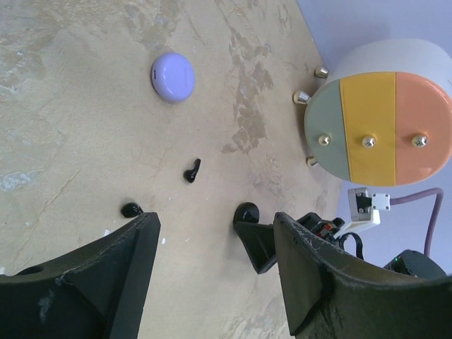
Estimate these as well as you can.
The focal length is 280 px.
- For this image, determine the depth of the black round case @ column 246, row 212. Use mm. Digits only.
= 408
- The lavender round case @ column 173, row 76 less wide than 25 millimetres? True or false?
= false
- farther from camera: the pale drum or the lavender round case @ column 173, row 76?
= pale drum
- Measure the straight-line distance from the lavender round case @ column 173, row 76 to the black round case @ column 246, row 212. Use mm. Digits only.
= 222
